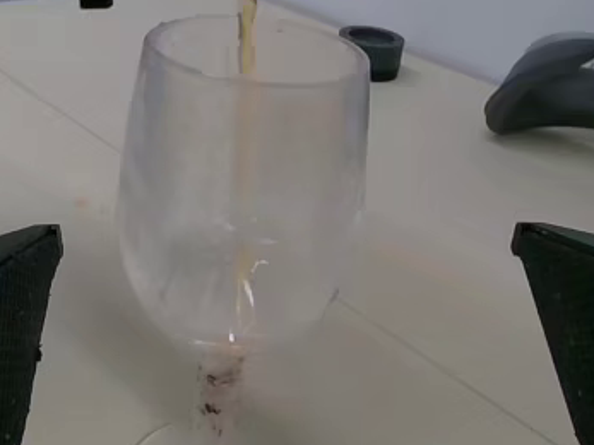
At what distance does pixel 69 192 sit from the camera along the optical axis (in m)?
0.425

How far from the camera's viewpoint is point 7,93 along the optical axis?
532 mm

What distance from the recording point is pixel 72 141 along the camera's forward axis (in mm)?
480

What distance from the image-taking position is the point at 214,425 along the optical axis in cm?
25.1

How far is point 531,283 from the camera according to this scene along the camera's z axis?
4.11 inches

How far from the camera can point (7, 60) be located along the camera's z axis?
58.5 centimetres

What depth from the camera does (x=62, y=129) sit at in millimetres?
493

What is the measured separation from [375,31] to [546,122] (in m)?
0.187

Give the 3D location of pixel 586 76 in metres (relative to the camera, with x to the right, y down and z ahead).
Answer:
(0.224, -0.115, 0.546)

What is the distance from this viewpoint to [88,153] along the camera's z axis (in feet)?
1.537

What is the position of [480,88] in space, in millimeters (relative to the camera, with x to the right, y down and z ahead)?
(174, -129, 664)

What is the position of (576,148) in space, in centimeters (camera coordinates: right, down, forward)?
(22.6, -6.1, 57.4)

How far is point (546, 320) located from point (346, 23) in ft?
2.288

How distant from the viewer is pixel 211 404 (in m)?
0.244
